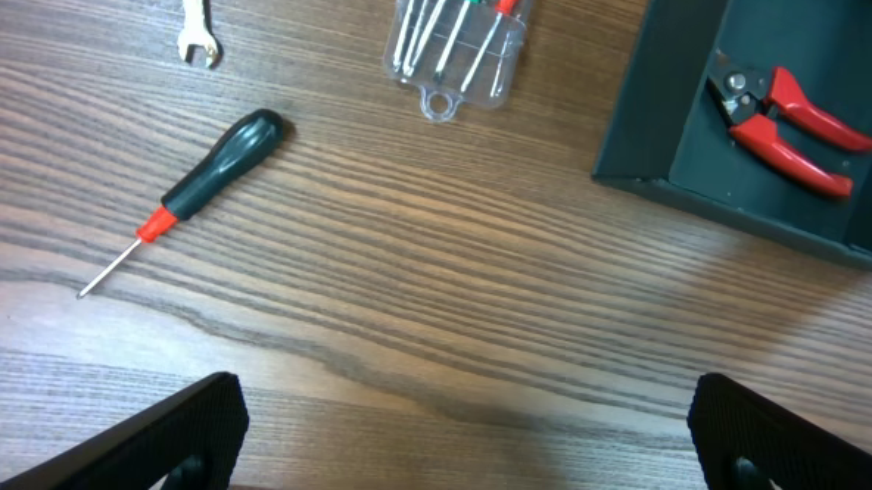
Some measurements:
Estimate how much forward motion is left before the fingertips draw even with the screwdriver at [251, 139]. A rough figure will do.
17 cm
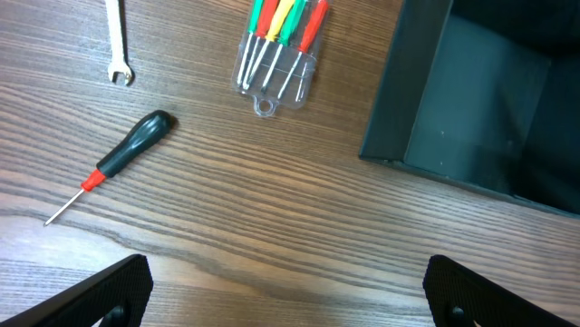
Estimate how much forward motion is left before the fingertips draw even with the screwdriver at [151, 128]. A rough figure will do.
17 cm
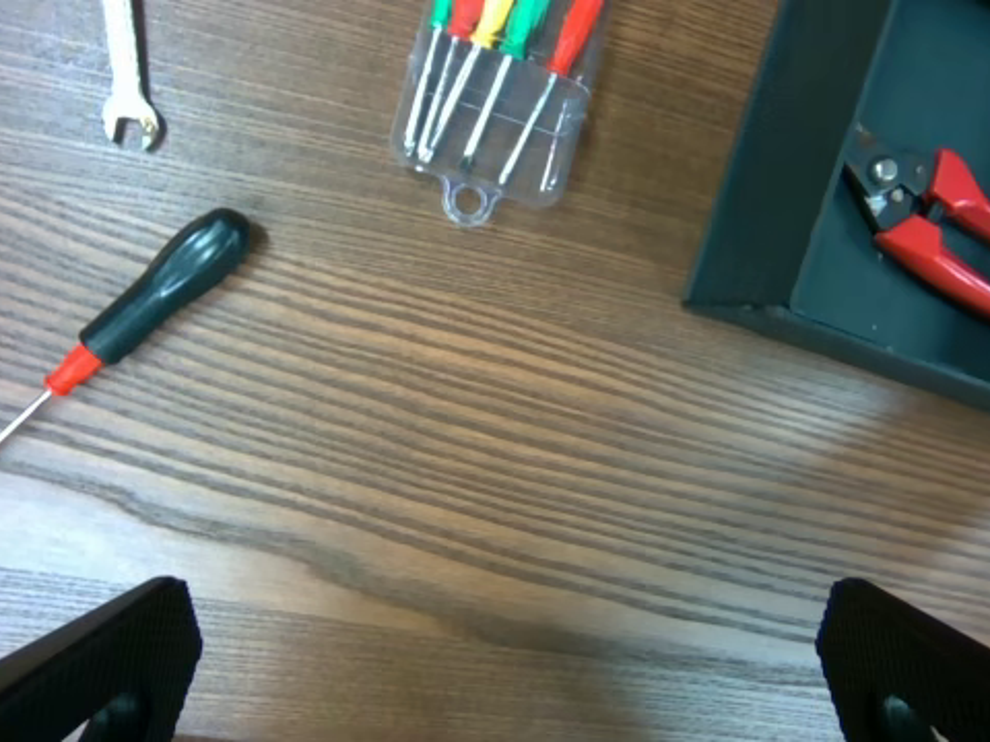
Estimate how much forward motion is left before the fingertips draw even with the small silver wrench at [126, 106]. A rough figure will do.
20 cm
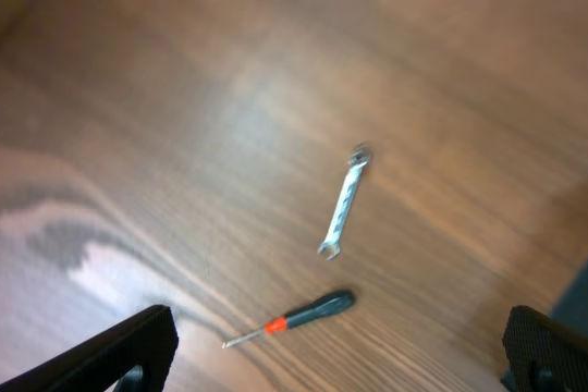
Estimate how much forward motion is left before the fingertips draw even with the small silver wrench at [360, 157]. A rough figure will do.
30 cm
